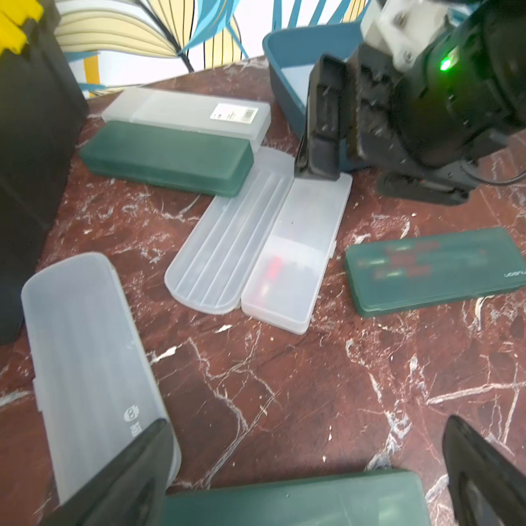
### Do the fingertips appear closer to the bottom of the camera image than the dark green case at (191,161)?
yes

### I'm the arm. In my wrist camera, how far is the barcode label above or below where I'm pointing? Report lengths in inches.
3.0 in up

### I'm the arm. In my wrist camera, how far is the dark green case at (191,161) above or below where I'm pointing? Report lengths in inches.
1.2 in up

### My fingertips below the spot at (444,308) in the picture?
yes

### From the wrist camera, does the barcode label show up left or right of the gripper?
left

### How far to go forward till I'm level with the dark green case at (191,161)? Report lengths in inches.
11.3 in

